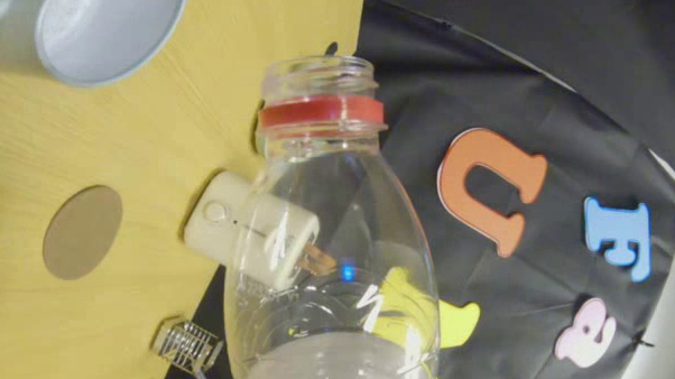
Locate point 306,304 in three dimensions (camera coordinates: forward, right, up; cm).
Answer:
(8.3, -0.7, -3.1)

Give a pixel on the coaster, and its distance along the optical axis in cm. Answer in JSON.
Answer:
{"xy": [83, 232], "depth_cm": 32.3}

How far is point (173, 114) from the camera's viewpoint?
0.399m

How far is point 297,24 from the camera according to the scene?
0.566m

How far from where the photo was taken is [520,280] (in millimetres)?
904

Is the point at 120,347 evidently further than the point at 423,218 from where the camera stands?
No

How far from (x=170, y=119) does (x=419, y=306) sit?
0.404 m

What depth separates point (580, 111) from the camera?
3.304 ft

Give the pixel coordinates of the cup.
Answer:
(88, 12)

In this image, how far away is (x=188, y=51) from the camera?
0.361m

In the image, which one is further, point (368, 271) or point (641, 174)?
point (641, 174)

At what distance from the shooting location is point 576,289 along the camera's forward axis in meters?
0.932

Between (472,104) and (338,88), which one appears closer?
(338,88)

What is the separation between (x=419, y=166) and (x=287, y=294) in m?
0.859

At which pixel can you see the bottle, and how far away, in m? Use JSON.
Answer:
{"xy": [334, 315], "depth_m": 0.082}

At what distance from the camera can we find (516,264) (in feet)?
2.989

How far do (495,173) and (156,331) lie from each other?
0.923 meters

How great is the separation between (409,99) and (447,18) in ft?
1.111

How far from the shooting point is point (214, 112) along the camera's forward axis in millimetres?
488

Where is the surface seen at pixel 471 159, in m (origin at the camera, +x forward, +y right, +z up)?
(0.937, 0.352, 0.102)
